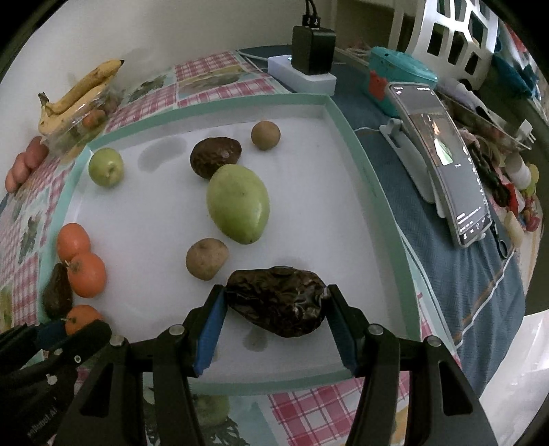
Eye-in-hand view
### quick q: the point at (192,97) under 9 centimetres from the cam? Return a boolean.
False

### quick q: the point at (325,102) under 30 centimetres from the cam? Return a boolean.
True

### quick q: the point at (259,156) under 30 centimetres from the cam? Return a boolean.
True

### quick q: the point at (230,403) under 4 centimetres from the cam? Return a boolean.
False

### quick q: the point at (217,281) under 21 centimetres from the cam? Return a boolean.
True

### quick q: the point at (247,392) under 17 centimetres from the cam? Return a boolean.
True

